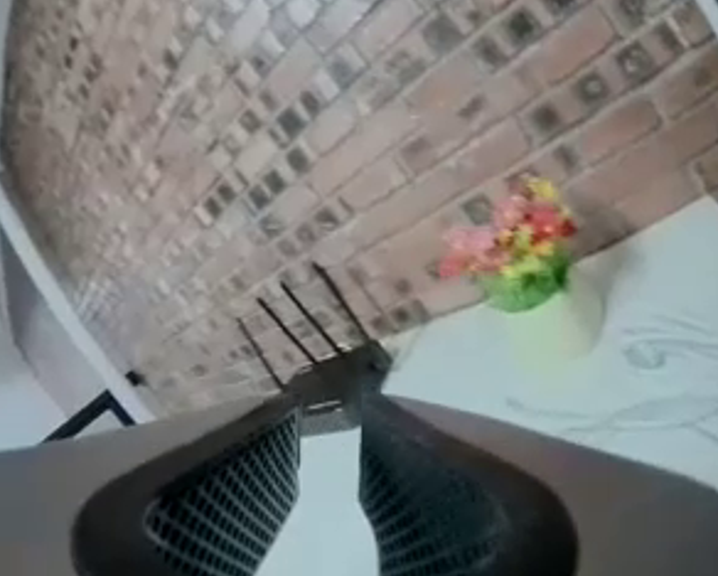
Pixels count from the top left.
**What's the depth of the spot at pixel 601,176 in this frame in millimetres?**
435 mm.

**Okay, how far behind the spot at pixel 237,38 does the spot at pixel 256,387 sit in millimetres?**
598 mm.

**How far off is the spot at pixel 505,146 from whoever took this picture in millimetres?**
469 mm.

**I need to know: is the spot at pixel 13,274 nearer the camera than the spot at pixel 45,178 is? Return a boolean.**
False

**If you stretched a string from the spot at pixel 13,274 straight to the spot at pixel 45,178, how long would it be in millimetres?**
2027 mm.

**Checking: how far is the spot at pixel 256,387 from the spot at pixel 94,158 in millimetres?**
868 mm.

